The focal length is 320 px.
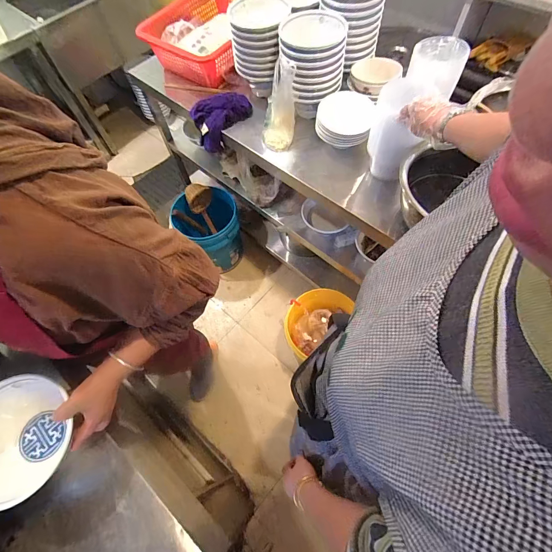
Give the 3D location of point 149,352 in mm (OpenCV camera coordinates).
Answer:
(-214, 129, 537)

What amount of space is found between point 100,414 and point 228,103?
3.119 feet

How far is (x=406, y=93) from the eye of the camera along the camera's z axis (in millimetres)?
785

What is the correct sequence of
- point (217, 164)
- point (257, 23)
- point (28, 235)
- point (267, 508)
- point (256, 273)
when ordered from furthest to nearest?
point (256, 273), point (217, 164), point (267, 508), point (257, 23), point (28, 235)

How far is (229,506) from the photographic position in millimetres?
1153

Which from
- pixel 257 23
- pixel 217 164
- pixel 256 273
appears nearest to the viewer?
pixel 257 23

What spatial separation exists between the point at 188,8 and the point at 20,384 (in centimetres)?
132.3

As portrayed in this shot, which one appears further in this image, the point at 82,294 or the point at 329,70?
the point at 329,70

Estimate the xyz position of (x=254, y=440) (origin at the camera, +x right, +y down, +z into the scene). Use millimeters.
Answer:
(-91, 680, 1310)

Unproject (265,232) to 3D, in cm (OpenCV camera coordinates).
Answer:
(-5.1, -21.9, 161.0)

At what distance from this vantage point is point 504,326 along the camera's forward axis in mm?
181

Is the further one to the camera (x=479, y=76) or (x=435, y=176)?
(x=479, y=76)

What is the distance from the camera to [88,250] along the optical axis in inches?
14.11

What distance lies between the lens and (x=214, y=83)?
113.0 centimetres

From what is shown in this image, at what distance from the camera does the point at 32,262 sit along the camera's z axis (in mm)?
334

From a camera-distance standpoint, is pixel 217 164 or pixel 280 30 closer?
pixel 280 30

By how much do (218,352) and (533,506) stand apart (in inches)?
53.25

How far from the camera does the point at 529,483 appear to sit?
142 millimetres

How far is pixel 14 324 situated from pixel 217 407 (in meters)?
1.05

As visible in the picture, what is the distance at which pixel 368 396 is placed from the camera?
252mm

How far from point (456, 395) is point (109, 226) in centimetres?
37.0

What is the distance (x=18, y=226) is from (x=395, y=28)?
1700 millimetres

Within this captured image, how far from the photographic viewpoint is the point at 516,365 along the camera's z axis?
166mm
